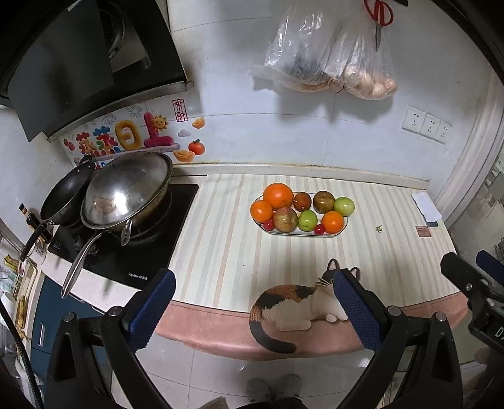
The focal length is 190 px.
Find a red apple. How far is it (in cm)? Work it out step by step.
Position in the image: (284, 219)
Edge pixels: (284, 232), (286, 207)
Apparent size = sqrt((286 - 284)^2 + (232 - 207)^2) = 25 px
True size: about 6.5 cm
Distance = focal length * true size / apparent size = 190 * 6.5 / 25 = 49.4 cm
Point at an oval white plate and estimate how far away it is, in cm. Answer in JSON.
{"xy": [342, 230], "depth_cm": 51.2}
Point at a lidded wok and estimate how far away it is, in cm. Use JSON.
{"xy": [126, 188], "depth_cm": 41.1}
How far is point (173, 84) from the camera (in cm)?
37.3
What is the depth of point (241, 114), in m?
0.532
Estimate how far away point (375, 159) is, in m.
0.587
